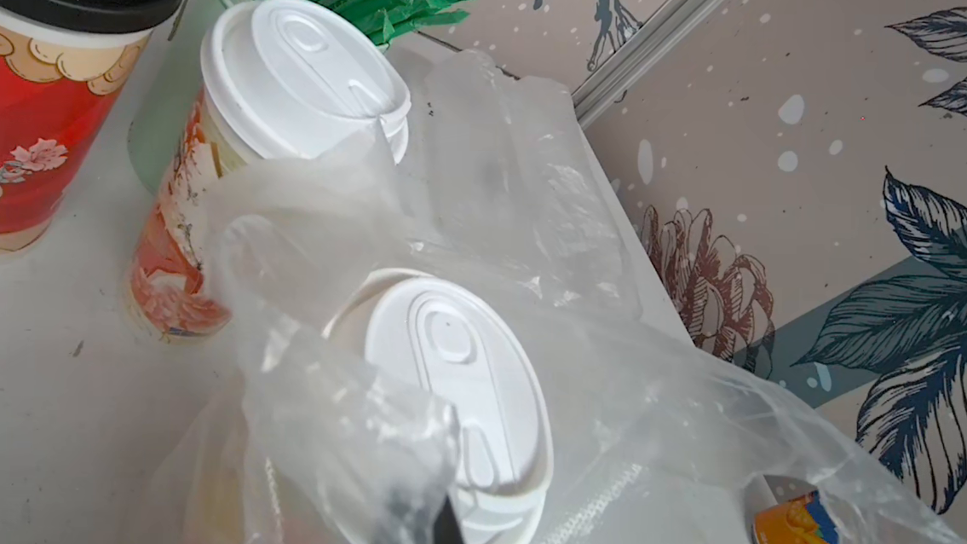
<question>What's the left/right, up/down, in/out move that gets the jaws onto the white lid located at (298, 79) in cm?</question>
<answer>left by 4.1, up by 2.6, forward by 14.1</answer>
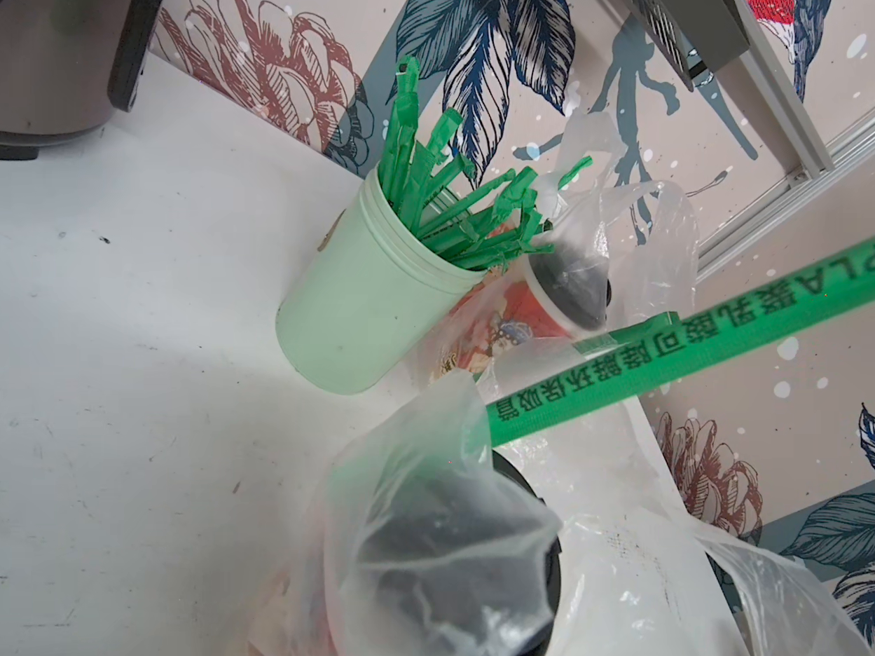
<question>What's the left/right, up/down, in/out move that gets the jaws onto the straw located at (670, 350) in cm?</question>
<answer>right by 4.4, up by 4.4, forward by 2.5</answer>
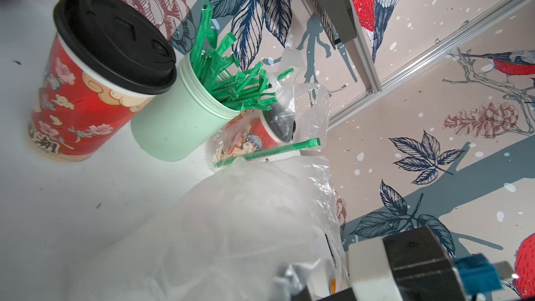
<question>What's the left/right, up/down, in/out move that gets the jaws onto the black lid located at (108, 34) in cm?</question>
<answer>left by 13.5, up by 9.7, forward by 11.4</answer>
